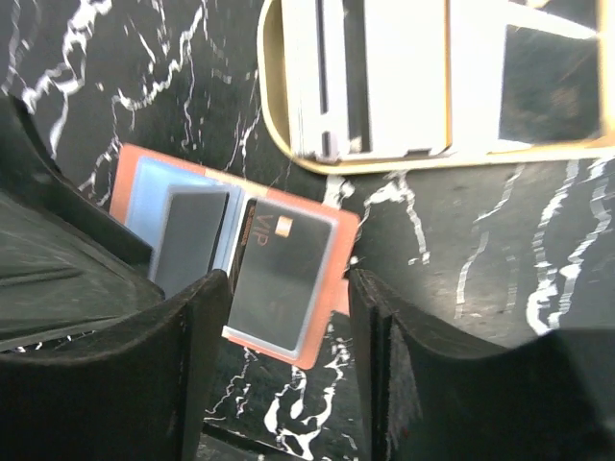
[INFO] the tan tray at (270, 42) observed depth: 181 mm
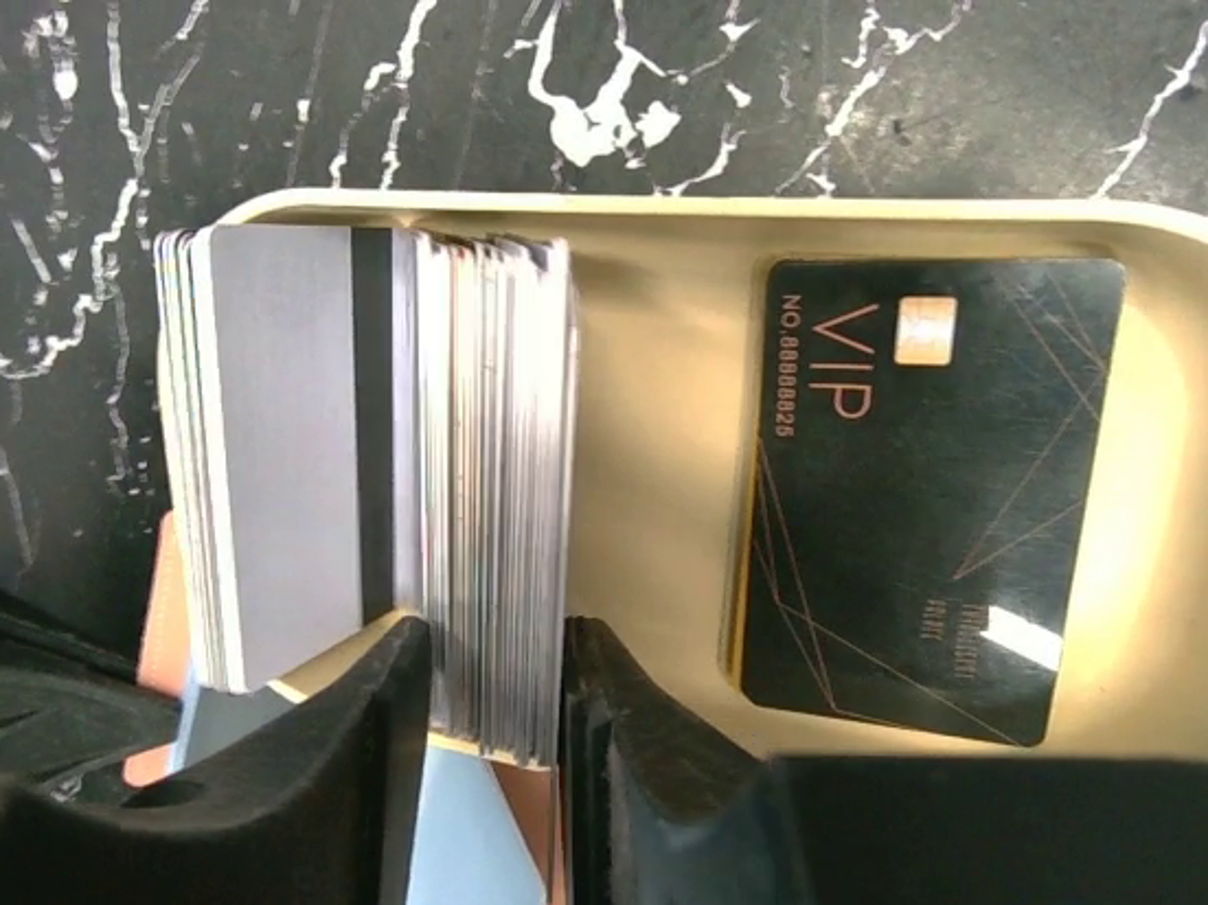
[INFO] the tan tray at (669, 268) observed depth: 163 mm
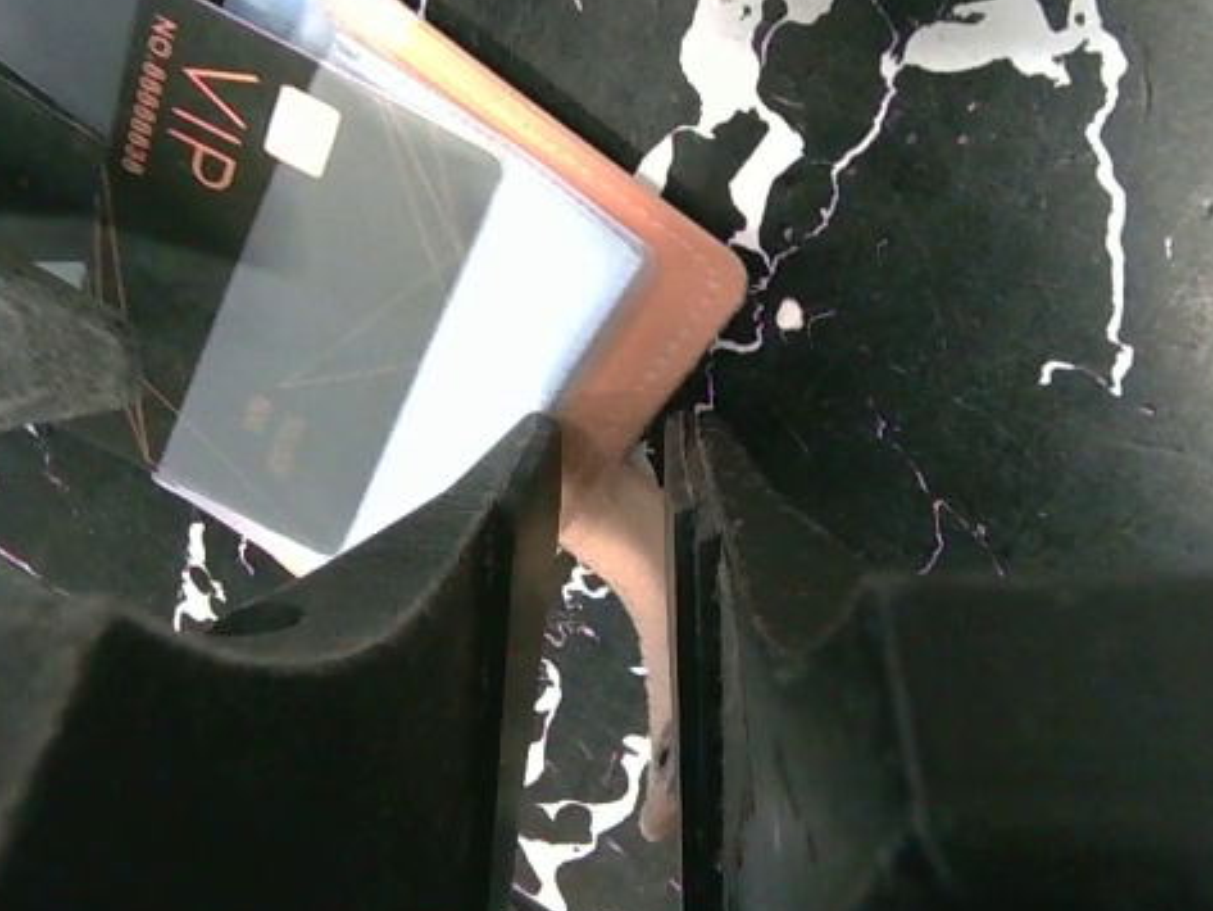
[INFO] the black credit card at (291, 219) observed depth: 149 mm
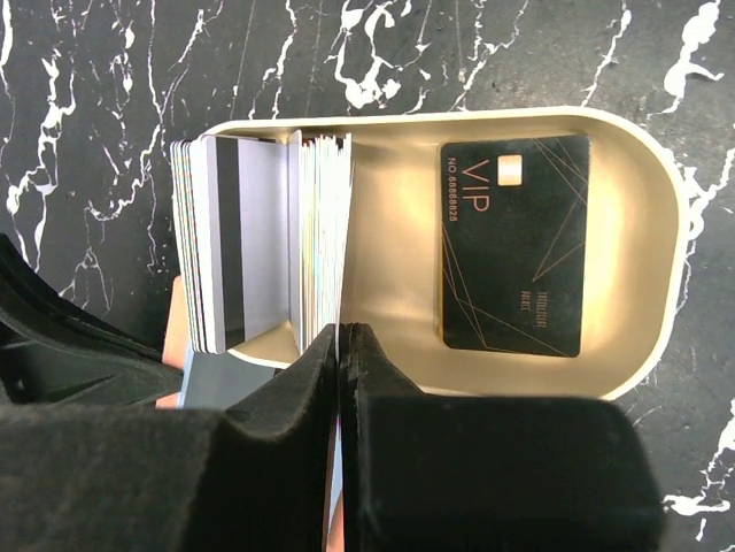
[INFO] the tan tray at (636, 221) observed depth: 159 mm
